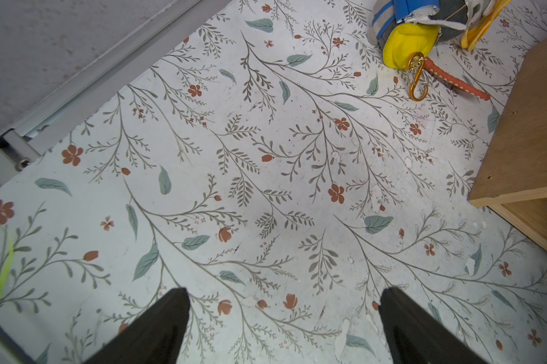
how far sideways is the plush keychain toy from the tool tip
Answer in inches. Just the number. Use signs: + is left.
-5.1
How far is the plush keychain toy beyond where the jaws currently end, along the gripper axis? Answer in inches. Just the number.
7.8
